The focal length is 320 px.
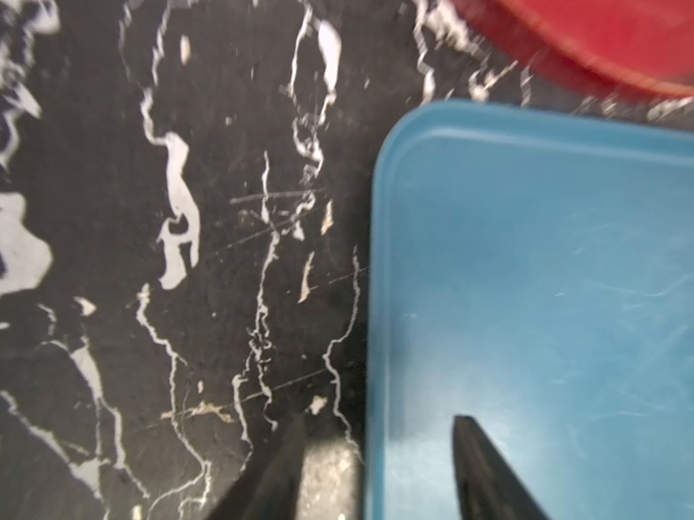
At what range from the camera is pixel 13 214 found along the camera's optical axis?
0.118m

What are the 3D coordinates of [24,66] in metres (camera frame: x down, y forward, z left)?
(-0.062, 0.119, 0.108)

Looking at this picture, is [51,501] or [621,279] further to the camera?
[621,279]

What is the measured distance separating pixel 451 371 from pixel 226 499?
9.2 cm

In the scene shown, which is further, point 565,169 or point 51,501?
point 565,169

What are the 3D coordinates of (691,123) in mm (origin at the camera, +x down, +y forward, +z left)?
(-71, 156, -191)

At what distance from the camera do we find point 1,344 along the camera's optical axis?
0.380 ft

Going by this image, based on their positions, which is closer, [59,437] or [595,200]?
[59,437]

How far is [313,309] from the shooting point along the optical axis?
0.418 ft

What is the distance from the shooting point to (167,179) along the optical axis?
123 mm

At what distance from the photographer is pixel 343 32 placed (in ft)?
0.438

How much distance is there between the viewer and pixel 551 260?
13.9cm

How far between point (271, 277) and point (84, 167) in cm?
7.2

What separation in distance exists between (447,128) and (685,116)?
0.474ft

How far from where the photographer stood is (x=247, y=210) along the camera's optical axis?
126 millimetres

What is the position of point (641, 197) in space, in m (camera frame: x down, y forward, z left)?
(-0.030, 0.146, -0.149)

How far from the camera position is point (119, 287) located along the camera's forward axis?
4.74 inches

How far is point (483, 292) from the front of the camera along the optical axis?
0.441 feet

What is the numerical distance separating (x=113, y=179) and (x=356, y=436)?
125 mm

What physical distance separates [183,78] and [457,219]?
11.8 centimetres

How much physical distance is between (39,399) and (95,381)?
16 millimetres
